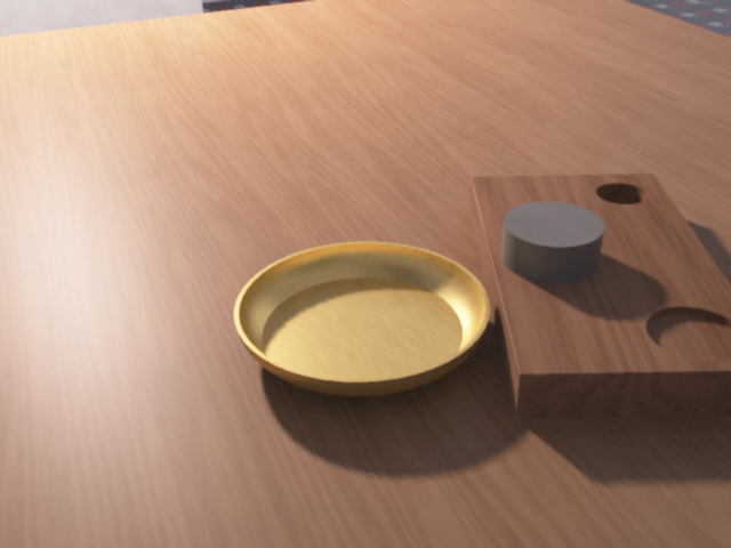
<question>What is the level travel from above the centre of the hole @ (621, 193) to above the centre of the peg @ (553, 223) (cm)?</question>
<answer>8.8</answer>
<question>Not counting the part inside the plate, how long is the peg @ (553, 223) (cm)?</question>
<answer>1.9</answer>
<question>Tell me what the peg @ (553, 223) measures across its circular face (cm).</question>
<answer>4.7</answer>
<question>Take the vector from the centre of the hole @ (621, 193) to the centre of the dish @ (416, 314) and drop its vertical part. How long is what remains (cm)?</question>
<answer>17.7</answer>
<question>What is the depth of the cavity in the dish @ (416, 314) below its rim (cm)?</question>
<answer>1.5</answer>
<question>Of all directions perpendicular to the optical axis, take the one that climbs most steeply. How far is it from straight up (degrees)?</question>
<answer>31</answer>
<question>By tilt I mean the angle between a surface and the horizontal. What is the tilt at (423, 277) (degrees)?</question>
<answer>44</answer>
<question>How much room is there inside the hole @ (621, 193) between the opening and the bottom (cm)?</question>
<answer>1.0</answer>
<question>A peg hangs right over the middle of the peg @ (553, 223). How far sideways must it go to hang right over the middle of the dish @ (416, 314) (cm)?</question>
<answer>9.7</answer>
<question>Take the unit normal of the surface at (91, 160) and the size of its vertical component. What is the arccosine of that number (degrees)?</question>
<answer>0</answer>
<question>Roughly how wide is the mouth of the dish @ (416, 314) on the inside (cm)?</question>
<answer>11.2</answer>
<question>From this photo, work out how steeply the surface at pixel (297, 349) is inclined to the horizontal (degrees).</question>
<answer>0</answer>
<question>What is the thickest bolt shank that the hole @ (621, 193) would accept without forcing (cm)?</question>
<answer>2.8</answer>
